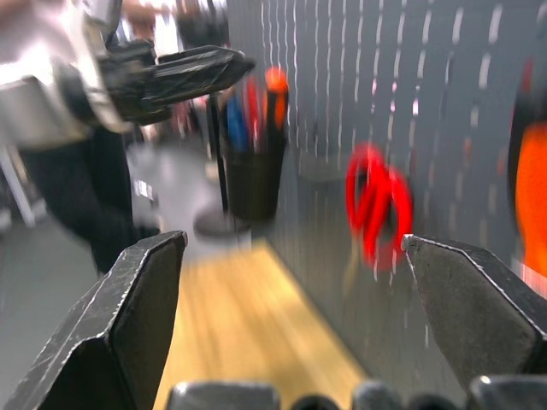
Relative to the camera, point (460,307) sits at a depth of 78mm.
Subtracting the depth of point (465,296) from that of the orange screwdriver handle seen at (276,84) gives 265mm.
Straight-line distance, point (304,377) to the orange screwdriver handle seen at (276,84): 334mm.
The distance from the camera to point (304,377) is 396mm.
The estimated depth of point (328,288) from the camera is 459mm.
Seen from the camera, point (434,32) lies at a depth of 216mm.
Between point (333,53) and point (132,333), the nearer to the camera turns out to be point (132,333).
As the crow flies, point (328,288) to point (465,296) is 396mm.
